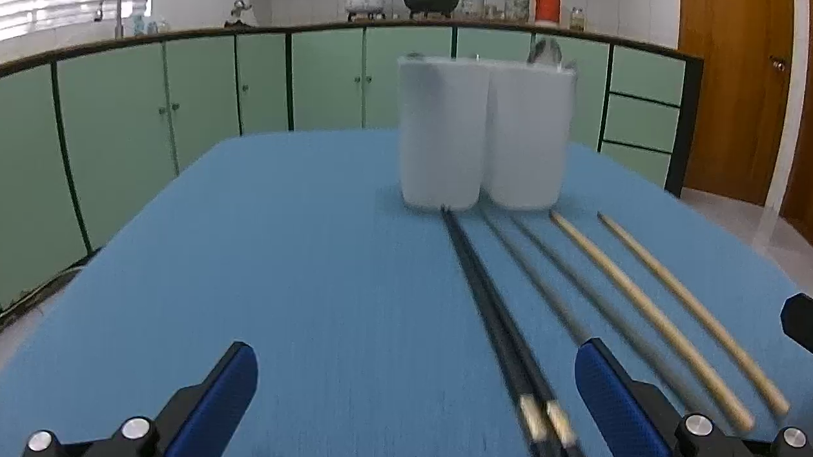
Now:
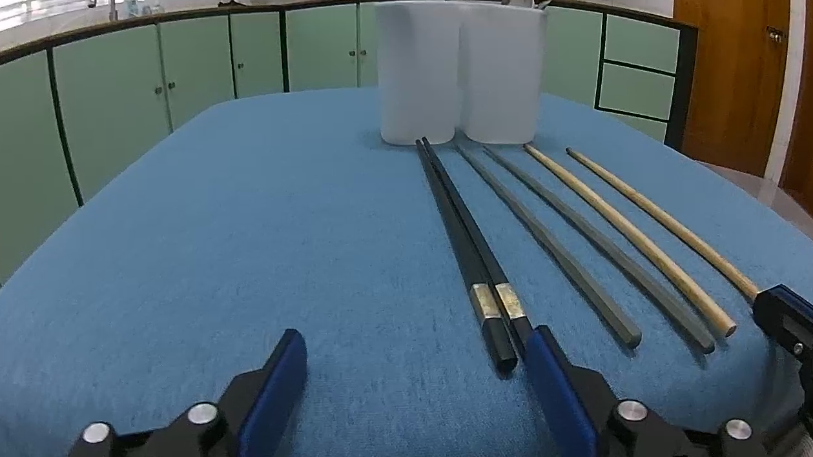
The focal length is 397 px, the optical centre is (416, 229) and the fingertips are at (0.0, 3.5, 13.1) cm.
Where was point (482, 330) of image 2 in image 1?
[531, 449]
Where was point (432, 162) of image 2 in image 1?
[463, 242]
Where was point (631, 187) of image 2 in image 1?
[657, 262]
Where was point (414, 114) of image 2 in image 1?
[437, 177]
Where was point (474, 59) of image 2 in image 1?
[501, 122]
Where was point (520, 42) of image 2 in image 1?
[549, 105]
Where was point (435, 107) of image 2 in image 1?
[460, 170]
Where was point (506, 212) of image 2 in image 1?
[540, 301]
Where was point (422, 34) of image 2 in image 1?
[450, 96]
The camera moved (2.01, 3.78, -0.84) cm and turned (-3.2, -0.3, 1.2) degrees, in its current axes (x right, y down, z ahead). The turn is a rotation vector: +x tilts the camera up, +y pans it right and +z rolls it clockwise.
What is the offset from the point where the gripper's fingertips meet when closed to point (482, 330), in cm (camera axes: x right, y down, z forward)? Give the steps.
Match in image 1: (531, 449)
Lens distortion: too large to triangulate
Depth ~ 14.1 cm
Right of the camera = (x - centre x) * depth / focal length = (482 - 416) * 14.1 / 397 = 2.3 cm
Down from the camera = (y - centre y) * depth / focal length = (330 - 229) * 14.1 / 397 = 3.6 cm
From the fingertips = (right, down, depth) - fingertips = (2.3, 3.6, 14.1) - (0.0, 3.5, 13.1) = (2.3, 0.1, 1.0) cm
Would closing now pinch that exact spot? maybe
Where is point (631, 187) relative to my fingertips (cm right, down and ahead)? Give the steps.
Match in image 1: (657, 262)
Lens distortion: too large to triangulate
Depth ~ 26.6 cm
Right of the camera ~ 16.2 cm
Down from the camera ~ -3.2 cm
From the fingertips = (right, down, depth) - fingertips = (16.2, -3.2, 26.6) - (0.0, 3.5, 13.1) = (16.2, -6.7, 13.5) cm
Would closing now pinch that exact spot? no
